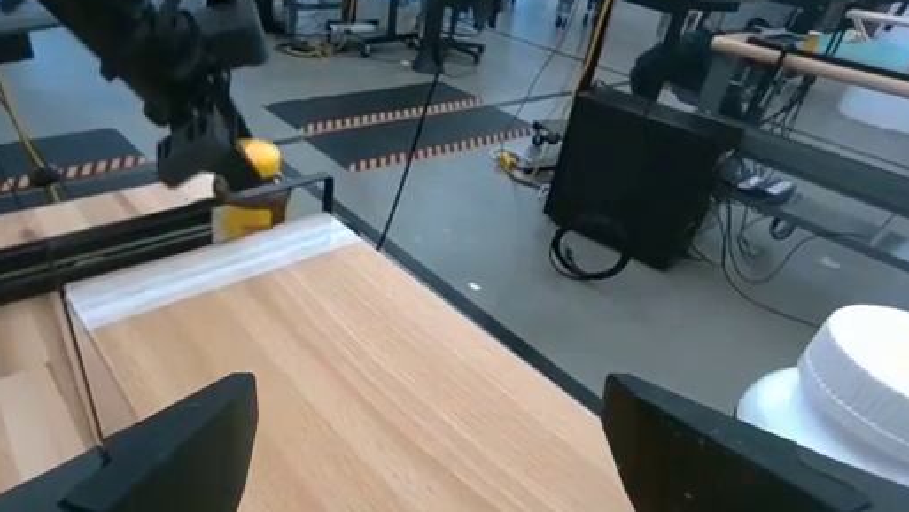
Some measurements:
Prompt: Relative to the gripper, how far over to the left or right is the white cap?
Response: 0.123 metres right

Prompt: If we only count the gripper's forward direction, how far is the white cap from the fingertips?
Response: 0.042 metres

